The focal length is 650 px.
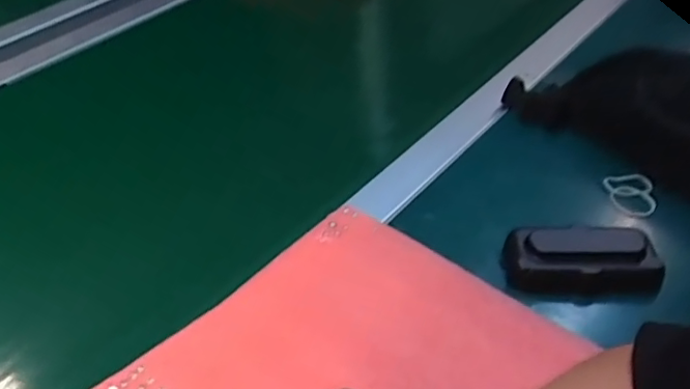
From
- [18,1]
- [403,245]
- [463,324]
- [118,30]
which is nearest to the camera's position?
[463,324]

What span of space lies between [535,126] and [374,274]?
0.234 meters

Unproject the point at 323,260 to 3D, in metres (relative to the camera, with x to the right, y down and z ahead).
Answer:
(-0.015, 0.048, 0.468)

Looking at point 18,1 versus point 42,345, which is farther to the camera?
point 42,345

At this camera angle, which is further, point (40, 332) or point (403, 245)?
point (40, 332)

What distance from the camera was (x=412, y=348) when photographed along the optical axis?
1.371 feet

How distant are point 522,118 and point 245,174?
0.980m

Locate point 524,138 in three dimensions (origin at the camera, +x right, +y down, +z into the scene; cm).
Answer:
(16.1, -5.0, 58.3)

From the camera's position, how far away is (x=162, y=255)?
154.5 cm

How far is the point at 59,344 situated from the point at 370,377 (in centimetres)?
118.3

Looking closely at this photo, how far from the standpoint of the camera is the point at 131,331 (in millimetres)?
1584

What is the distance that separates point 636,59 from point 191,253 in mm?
1224

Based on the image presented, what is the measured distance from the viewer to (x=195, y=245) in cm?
158.2

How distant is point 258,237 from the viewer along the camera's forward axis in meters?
1.686

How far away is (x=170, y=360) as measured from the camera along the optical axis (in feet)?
1.370

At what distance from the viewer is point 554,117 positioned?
59.3cm

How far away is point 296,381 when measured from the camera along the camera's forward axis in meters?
0.407

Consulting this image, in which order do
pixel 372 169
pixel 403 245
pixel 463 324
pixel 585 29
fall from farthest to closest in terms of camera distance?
pixel 372 169 → pixel 585 29 → pixel 403 245 → pixel 463 324

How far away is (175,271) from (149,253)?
0.094 metres

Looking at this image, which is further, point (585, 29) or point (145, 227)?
point (145, 227)

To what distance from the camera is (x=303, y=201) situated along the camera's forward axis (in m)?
1.701

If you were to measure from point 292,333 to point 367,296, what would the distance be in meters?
0.058

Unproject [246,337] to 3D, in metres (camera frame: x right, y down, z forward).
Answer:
(-0.065, 0.093, 0.425)
